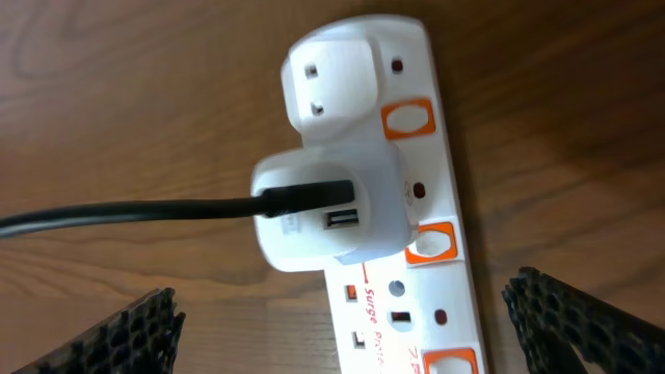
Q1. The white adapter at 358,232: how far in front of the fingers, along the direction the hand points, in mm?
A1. 31

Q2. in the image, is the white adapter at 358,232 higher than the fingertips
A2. yes

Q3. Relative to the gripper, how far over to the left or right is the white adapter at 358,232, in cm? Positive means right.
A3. 1.1

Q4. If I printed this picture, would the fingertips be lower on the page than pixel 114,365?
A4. no

